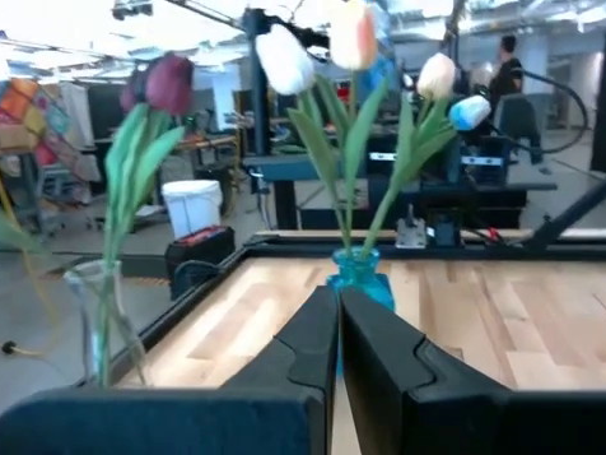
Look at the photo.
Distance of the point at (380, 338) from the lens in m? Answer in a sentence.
The point at (380, 338) lies at roughly 0.08 m from the camera.
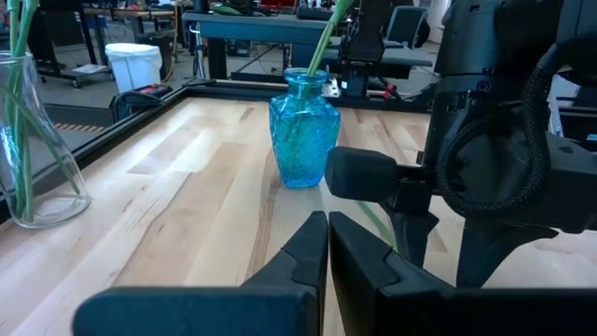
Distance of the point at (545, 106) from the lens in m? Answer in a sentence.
The point at (545, 106) lies at roughly 0.13 m from the camera.
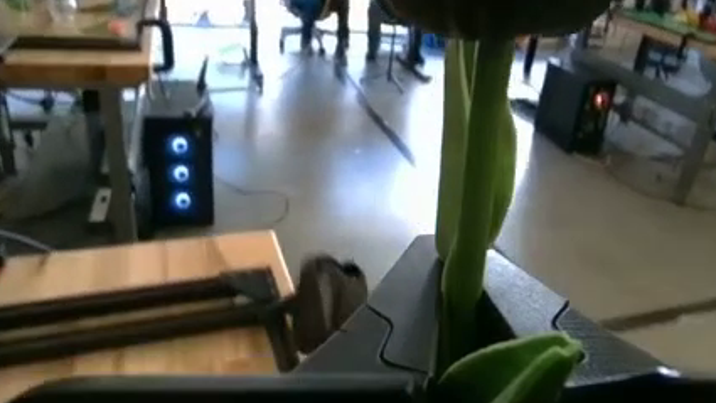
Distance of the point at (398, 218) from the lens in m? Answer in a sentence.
The point at (398, 218) lies at roughly 2.45 m from the camera.
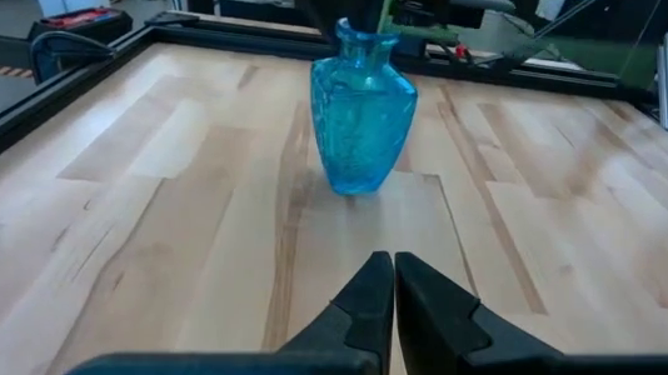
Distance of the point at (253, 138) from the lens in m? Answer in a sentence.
The point at (253, 138) lies at roughly 0.39 m from the camera.
